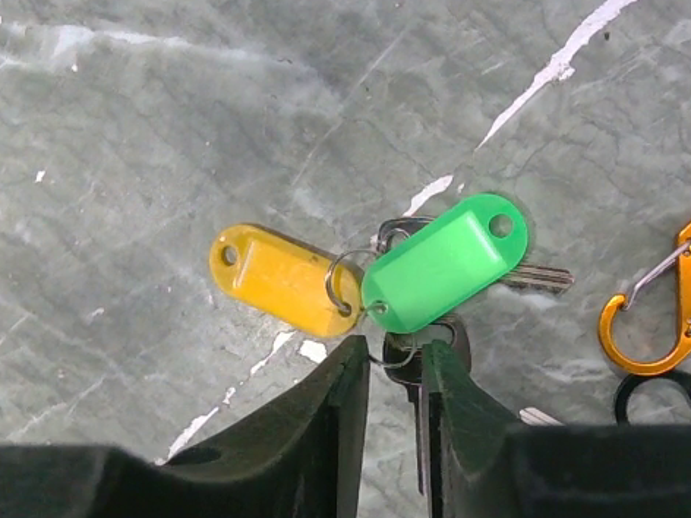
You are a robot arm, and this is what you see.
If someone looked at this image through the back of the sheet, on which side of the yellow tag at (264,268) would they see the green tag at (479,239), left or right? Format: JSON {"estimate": "left"}
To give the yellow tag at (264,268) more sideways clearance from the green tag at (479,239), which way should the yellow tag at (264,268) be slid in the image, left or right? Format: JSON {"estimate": "left"}
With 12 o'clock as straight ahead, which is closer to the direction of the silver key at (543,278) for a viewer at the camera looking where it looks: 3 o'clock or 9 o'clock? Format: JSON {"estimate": "3 o'clock"}
